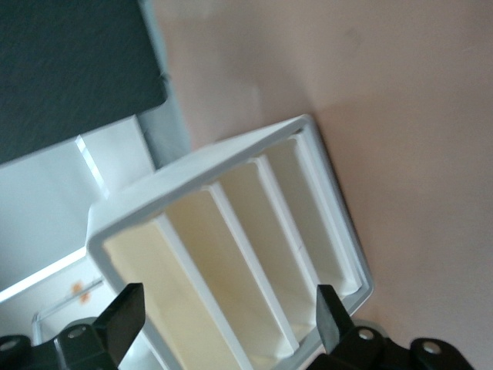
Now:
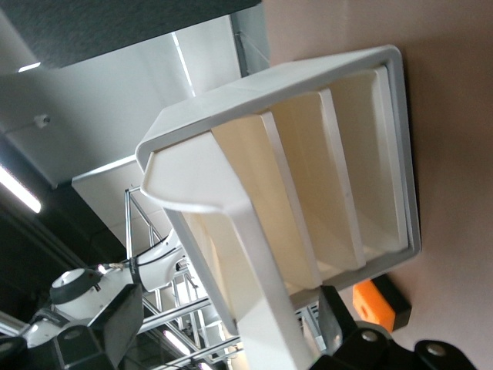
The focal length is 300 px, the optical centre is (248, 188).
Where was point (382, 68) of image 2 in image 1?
[299, 134]
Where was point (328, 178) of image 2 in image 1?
[278, 237]
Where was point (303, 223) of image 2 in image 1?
[268, 285]
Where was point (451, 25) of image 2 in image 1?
[344, 94]
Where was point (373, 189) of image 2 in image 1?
[318, 239]
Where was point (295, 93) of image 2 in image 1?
[236, 163]
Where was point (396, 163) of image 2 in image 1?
[332, 210]
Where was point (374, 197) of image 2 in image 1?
[321, 247]
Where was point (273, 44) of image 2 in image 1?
[192, 132]
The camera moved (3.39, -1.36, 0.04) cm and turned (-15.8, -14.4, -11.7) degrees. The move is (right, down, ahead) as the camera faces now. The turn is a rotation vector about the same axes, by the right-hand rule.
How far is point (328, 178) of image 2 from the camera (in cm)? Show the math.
In image 1: (278, 237)
Lens distortion: small
Corrected for the turn = (278, 237) rotated by (15.8, 14.4, 11.7) degrees = (354, 168)
Disparity in x = 354 − 328 = 26 px
Pixels from centre = 354 − 248 = 106 px
Depth = (focal length × move right − pixels from centre × move ahead) / disparity = (300 × 3.39 − 106 × 0.04) / 26 = (1017 − 4.24) / 26 = 1012.76 / 26 = 39.0 cm
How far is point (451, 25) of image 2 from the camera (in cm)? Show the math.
In image 1: (344, 94)
Lens distortion: small
Corrected for the turn = (344, 94) rotated by (15.8, 14.4, 11.7) degrees = (492, 8)
Disparity in x = 492 − 451 = 41 px
Pixels from centre = 492 − 248 = 244 px
Depth = (focal length × move right − pixels from centre × move ahead) / disparity = (300 × 3.39 − 244 × 0.04) / 41 = (1017 − 9.76) / 41 = 1007.24 / 41 = 24.6 cm
